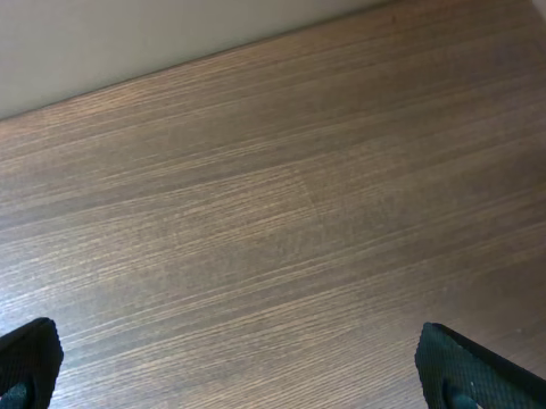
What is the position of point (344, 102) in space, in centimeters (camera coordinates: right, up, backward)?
(6.9, 10.0, -37.0)

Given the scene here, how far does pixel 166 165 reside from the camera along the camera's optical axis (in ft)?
1.09

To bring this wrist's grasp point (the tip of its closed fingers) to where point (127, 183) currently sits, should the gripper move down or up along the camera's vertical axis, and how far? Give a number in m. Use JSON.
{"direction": "up", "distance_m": 0.053}

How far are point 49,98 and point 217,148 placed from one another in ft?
0.56

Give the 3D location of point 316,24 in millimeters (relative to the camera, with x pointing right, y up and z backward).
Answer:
(46, 191, -395)

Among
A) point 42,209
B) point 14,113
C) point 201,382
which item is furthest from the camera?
point 14,113

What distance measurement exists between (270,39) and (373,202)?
0.652 ft

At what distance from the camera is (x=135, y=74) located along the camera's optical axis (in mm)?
354

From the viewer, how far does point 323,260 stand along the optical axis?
12.66 inches

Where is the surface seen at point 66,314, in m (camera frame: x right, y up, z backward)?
(-0.168, -0.090, -0.285)

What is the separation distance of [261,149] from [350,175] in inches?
3.39

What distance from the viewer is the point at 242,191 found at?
0.33 meters

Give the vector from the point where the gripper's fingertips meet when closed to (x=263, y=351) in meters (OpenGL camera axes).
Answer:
(0.001, -0.083, -0.200)

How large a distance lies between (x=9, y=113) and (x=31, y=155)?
5.1cm

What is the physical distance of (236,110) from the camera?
35.5cm

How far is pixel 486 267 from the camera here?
0.34 meters

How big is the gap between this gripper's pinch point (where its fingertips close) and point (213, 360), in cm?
21.7

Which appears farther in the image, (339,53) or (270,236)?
(339,53)

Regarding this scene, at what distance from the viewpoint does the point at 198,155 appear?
0.34m

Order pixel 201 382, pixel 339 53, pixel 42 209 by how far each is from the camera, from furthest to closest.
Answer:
pixel 339 53 > pixel 42 209 > pixel 201 382

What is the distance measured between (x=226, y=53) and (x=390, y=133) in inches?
7.13

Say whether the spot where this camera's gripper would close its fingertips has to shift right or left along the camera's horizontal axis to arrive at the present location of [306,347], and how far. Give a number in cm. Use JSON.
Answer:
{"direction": "right", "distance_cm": 3.6}

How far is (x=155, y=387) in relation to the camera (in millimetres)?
277

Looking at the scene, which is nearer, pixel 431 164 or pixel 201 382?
pixel 201 382

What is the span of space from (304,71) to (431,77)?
130mm

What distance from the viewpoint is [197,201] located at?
32.5 cm

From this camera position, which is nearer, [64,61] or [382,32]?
[64,61]
